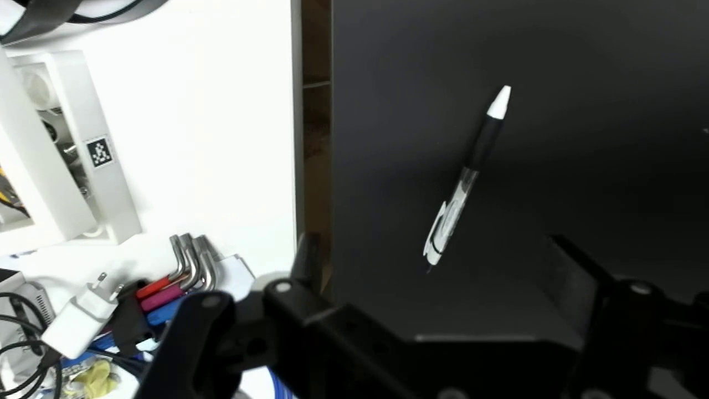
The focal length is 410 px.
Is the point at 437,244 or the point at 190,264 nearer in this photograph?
the point at 437,244

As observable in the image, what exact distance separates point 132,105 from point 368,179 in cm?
20.9

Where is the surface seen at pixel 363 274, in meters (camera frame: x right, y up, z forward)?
(0.005, -0.057, 0.321)

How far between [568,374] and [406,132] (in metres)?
0.205

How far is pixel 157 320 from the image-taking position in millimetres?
382

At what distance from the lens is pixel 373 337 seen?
0.289 feet

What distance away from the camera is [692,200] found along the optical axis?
0.809ft

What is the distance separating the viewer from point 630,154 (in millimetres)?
244

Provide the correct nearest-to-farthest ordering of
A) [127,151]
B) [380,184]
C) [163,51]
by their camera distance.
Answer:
[380,184] → [163,51] → [127,151]

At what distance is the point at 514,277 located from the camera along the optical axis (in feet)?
0.962

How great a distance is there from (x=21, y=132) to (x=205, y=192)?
0.131 meters

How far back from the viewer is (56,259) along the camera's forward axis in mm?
428

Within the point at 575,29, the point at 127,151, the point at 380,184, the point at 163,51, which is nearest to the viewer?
the point at 575,29

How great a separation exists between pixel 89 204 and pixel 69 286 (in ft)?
0.501

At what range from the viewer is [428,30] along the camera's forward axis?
243 mm

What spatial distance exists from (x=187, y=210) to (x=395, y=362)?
0.329 m

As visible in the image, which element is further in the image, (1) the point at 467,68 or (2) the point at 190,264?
(2) the point at 190,264

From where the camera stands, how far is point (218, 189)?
34.9 centimetres

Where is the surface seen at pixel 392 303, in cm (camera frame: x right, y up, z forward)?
(2.9, -8.2, 32.6)

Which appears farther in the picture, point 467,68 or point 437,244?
point 437,244

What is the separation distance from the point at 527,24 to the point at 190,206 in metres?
0.298

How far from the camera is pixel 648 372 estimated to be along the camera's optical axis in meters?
0.078

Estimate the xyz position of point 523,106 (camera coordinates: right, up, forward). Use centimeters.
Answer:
(10.1, 5.8, 24.8)
